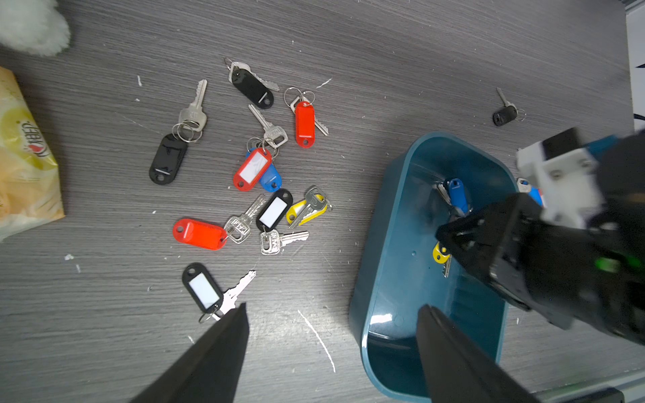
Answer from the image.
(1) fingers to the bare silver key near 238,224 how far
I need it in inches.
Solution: Looks like 6.6 in.
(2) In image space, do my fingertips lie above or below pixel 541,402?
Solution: The fingertips appear above pixel 541,402 in the camera image.
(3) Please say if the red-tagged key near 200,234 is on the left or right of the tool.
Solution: Pretty sure it's left.
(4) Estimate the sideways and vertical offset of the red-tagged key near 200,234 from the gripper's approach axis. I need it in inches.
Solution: Move 4.9 in left and 1.7 in down.
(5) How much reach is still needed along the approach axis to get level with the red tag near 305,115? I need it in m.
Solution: Looks like 0.206 m.
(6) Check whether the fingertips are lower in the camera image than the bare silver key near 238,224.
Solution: Yes.
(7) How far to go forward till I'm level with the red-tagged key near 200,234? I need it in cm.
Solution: 11.8 cm.
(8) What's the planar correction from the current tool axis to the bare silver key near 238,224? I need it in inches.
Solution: It's 3.6 in left and 1.7 in down.
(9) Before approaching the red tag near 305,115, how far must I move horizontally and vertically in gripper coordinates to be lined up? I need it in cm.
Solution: Move 2.4 cm left and 4.8 cm up.
